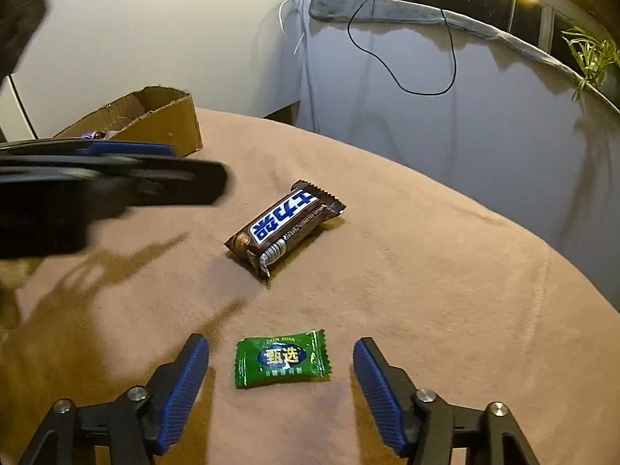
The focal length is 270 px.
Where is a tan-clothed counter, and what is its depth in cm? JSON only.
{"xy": [432, 301], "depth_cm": 14.2}
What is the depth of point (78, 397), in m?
0.116
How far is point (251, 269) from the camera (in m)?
0.164
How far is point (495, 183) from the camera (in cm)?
45.1
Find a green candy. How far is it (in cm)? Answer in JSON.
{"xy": [282, 359], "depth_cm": 12.6}
